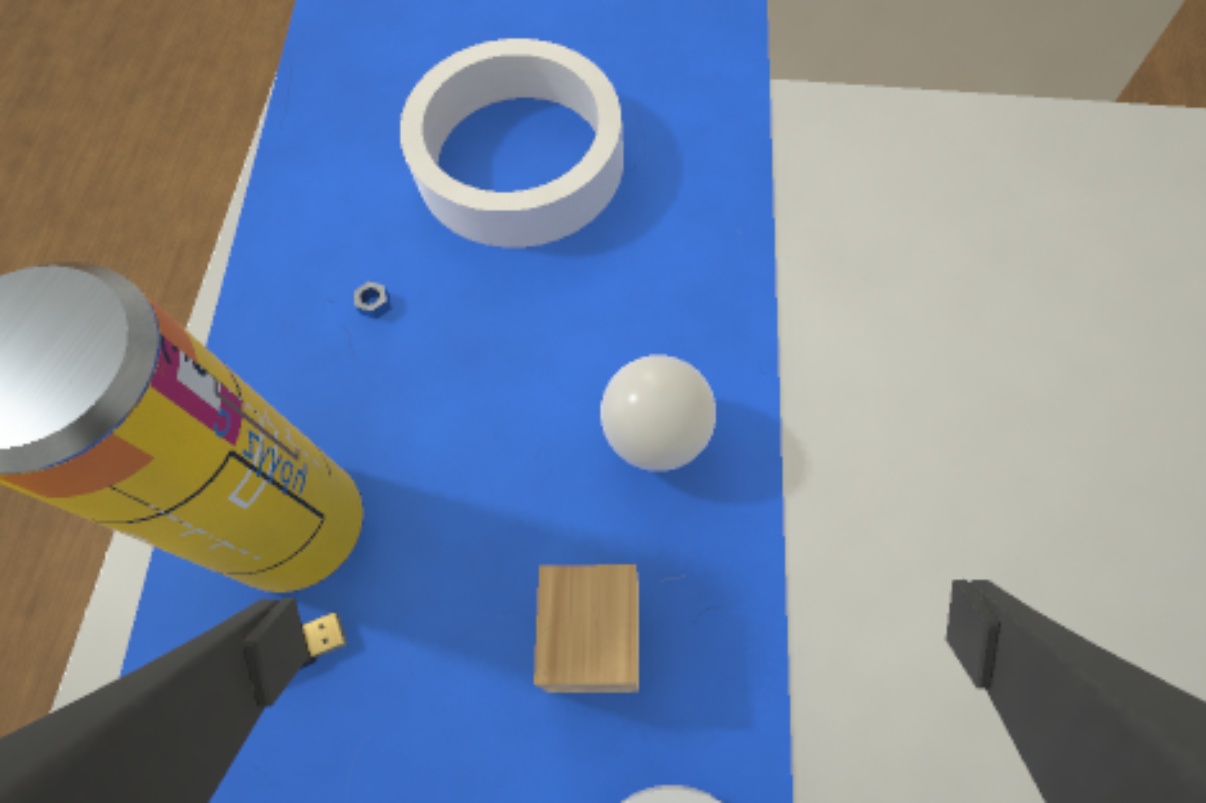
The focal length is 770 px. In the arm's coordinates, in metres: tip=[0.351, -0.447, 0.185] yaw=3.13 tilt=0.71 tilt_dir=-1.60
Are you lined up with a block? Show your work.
Block: pixel (588, 629)
Spot straight below the gripper: (645, 690)
Offset right in the image ≈ -0.017 m
Offset up in the image ≈ 0.016 m
Image right, in the arm's axes = (cos(yaw), sin(yaw)) = (cos(3.13), sin(3.13)) = (-1.000, 0.012)
Image up, in the arm's axes = (-sin(yaw), cos(yaw)) = (-0.012, -1.000)
Move = offset right * image right + offset up * image up = -0.017 * (-1.000, 0.012) + 0.016 * (-0.012, -1.000) = (0.017, -0.016) m
New position = tip + move = (0.351, -0.447) + (0.017, -0.016) = (0.368, -0.463) m
Distance to move = sqrt(0.017^2 + (-0.016)^2) = 0.023 m
Lined up (within 0.02 m)? 0.023 >= 0.02, so no
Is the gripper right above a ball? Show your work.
Ball: pixel (658, 414)
Spot straight below the gripper: (645, 690)
Offset right in the image ≈ 0.007 m
Offset up in the image ≈ 0.088 m
Image right, in the arm's axes = (cos(yaw), sin(yaw)) = (cos(3.13), sin(3.13)) = (-1.000, 0.012)
Image up, in the arm's axes = (-sin(yaw), cos(yaw)) = (-0.012, -1.000)
Move = offset right * image right + offset up * image up = 0.007 * (-1.000, 0.012) + 0.088 * (-0.012, -1.000) = (-0.008, -0.088) m
New position = tip + move = (0.351, -0.447) + (-0.008, -0.088) = (0.343, -0.535) m
Distance to move = sqrt((-0.008)^2 + (-0.088)^2) = 0.088 m
Lined up (within 0.02 m)? 0.088 >= 0.02, so no
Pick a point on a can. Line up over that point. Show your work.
Can: pixel (129, 427)
Spot straight below the gripper: (645, 690)
Offset right in the image ≈ -0.110 m
Offset up in the image ≈ 0.049 m
Image right, in the arm's axes = (cos(yaw), sin(yaw)) = (cos(3.13), sin(3.13)) = (-1.000, 0.012)
Image up, in the arm's axes = (-sin(yaw), cos(yaw)) = (-0.012, -1.000)
Move = offset right * image right + offset up * image up = -0.110 * (-1.000, 0.012) + 0.049 * (-0.012, -1.000) = (0.109, -0.050) m
New position = tip + move = (0.351, -0.447) + (0.109, -0.050) = (0.460, -0.497) m
Distance to move = sqrt(0.109^2 + (-0.050)^2) = 0.120 m
Already lined up (within 0.02 m)? 0.120 >= 0.02, so no
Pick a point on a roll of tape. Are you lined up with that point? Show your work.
Roll of tape: pixel (496, 83)
Spot straight below the gripper: (645, 690)
Offset right in the image ≈ -0.063 m
Offset up in the image ≈ 0.272 m
Image right, in the arm's axes = (cos(yaw), sin(yaw)) = (cos(3.13), sin(3.13)) = (-1.000, 0.012)
Image up, in the arm's axes = (-sin(yaw), cos(yaw)) = (-0.012, -1.000)
Move = offset right * image right + offset up * image up = -0.063 * (-1.000, 0.012) + 0.272 * (-0.012, -1.000) = (0.060, -0.273) m
New position = tip + move = (0.351, -0.447) + (0.060, -0.273) = (0.411, -0.720) m
Distance to move = sqrt(0.060^2 + (-0.273)^2) = 0.280 m
Lined up (within 0.02 m)? 0.280 >= 0.02, so no
